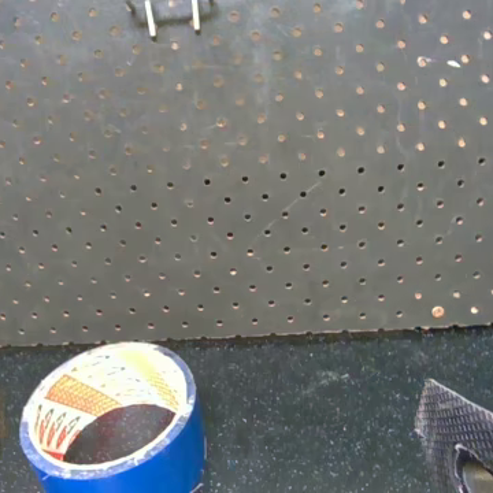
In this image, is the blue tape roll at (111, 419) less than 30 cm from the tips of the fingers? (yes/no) Yes.
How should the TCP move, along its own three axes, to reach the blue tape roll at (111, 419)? Left 6.6 cm / down 15.5 cm / forward 12.5 cm.
